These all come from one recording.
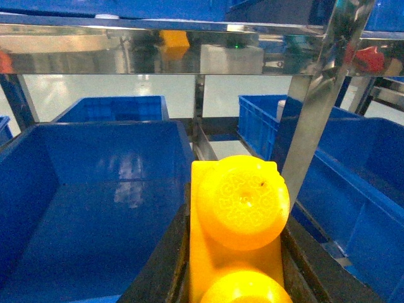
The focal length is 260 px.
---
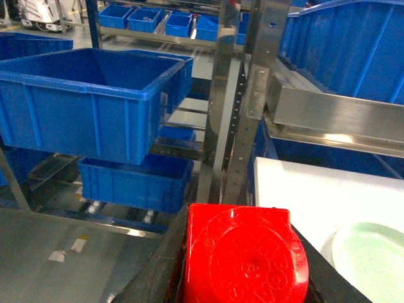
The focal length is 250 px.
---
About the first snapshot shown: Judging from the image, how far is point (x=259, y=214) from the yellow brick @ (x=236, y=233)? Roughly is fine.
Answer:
8mm
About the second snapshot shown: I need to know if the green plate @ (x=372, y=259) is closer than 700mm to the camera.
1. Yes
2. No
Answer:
1.
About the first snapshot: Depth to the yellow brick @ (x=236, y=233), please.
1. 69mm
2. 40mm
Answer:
1.
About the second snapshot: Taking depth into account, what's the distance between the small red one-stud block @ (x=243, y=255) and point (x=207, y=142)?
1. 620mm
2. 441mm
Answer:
1.
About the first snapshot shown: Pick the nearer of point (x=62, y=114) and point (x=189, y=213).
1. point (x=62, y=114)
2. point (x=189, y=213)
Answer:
2.
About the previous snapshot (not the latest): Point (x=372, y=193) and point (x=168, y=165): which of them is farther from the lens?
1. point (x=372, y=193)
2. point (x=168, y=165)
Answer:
2.
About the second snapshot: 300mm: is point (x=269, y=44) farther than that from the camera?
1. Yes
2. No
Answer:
1.
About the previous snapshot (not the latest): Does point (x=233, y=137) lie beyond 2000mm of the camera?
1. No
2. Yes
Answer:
1.
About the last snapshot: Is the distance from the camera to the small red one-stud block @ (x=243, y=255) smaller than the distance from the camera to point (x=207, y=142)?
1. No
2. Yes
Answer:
2.
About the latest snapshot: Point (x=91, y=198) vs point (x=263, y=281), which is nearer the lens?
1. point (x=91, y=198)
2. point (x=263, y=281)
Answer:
2.
